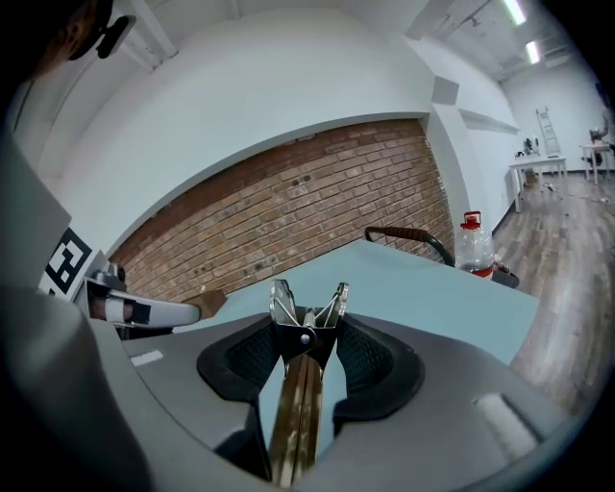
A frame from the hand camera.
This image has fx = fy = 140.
Who is nearer to the camera, the spot at pixel (287, 321) or the spot at pixel (320, 215)?
A. the spot at pixel (287, 321)
B. the spot at pixel (320, 215)
A.
Is the spot at pixel (414, 272) more remote from the camera than the spot at pixel (266, 185)?
A. No
B. Yes
A.
Tell me how far into the scene the spot at pixel (326, 250) sits, measured from the camera.
A. 0.17 m
B. 0.82 m
C. 0.38 m
B.
Distance of the spot at pixel (385, 171) from the lens?
A. 1.64 m
B. 0.80 m
C. 0.39 m
B.
Depth reading at the spot at pixel (439, 210)?
A. 0.20 m
B. 0.10 m
C. 0.42 m
D. 0.88 m
D.
Calculate the distance from the spot at pixel (414, 272) to the spot at pixel (439, 210).
A. 0.44 m
B. 0.65 m
C. 0.97 m
D. 1.44 m
C.
how far is it the spot at pixel (326, 250) to the spot at pixel (320, 215)
A. 0.20 m
B. 0.04 m
C. 0.09 m
D. 0.43 m
A.
